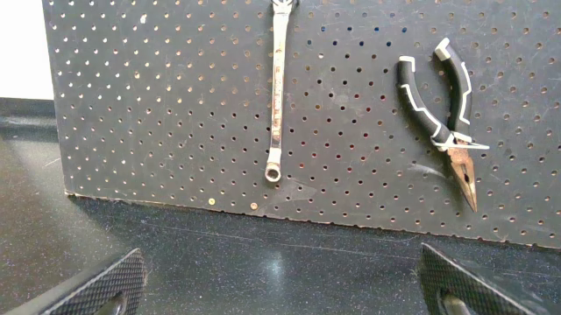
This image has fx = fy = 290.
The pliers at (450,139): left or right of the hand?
Going by the photo, right.

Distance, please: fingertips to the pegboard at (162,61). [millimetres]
The fingertips are 290 millimetres from the pegboard at (162,61).

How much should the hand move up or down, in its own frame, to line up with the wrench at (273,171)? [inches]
For the arm to point straight at the wrench at (273,171), its up/down shift in the gripper's own frame is 3.4 inches down.

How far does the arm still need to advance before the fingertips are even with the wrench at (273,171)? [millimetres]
That'd be 215 millimetres.

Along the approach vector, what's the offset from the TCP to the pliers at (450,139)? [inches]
That'd be 7.8 inches.

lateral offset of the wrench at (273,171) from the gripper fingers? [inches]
0.6 inches left, approximately.

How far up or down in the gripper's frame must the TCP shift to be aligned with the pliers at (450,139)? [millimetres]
The gripper's vertical error to the pliers at (450,139), expressed in its own frame, is 33 millimetres down.

